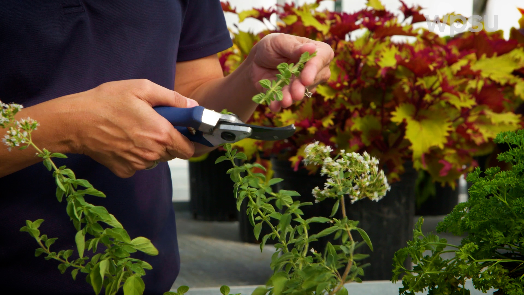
lens-to-pixel [120, 24] distance ... 79.5 centimeters
true distance the pruning shears at [217, 126] to the oregano sprig at [281, 80] ... 7.7 centimeters
larger camera distance the black plastic pot at [366, 211] or the oregano sprig at [281, 80] ... the black plastic pot
Distance (pixel [202, 18], the black plastic pot at [366, 211]) ... 57.3 centimeters
the pruning shears at [217, 126] depth from viewpoint ... 64.3 centimeters
distance from pixel [120, 24] to pixel [18, 239] ... 27.8 centimeters
less depth (pixel [498, 77] vs pixel [18, 239]) ... pixel [18, 239]
depth of pixel [202, 18] ... 92.9 centimeters
